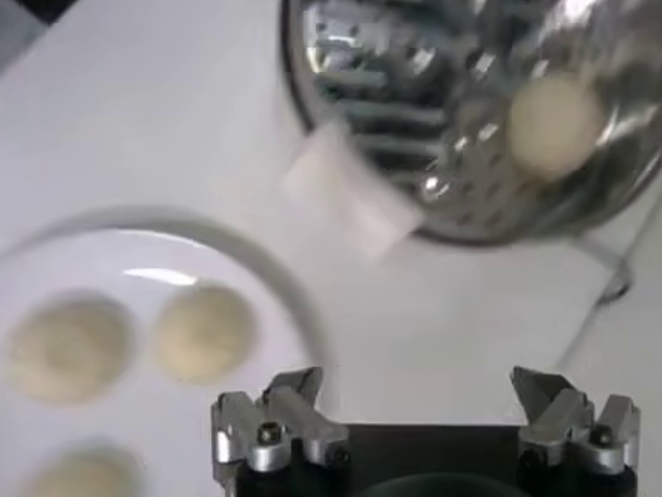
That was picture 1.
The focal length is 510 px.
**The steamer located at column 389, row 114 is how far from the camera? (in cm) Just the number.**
36.9

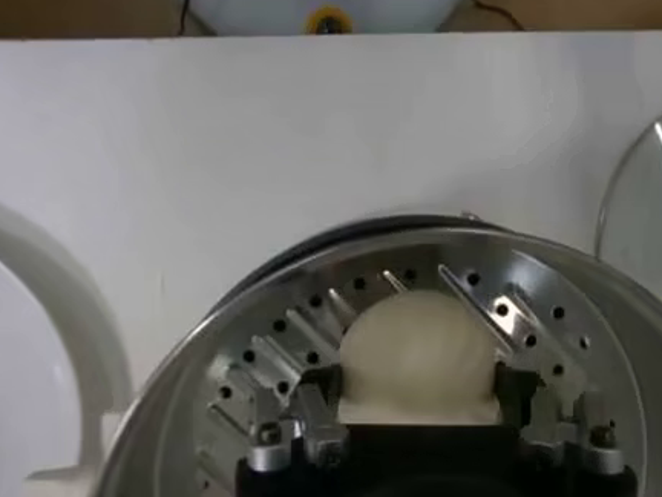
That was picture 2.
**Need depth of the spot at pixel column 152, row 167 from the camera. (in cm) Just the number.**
40.6

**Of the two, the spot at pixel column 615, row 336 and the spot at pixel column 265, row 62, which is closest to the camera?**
spot at pixel column 615, row 336

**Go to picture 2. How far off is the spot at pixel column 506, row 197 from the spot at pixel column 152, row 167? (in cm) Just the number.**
28.2

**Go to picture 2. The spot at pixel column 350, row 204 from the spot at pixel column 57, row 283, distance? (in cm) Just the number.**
22.9

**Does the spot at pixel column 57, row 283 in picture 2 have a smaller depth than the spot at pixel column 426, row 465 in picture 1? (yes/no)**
no

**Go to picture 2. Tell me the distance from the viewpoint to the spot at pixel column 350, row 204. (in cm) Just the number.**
41.1

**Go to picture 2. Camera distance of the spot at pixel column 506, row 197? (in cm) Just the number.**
41.3

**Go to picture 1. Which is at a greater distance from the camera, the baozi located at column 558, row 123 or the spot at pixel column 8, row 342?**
spot at pixel column 8, row 342

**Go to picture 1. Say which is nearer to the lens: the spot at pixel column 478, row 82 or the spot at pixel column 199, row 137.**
spot at pixel column 478, row 82

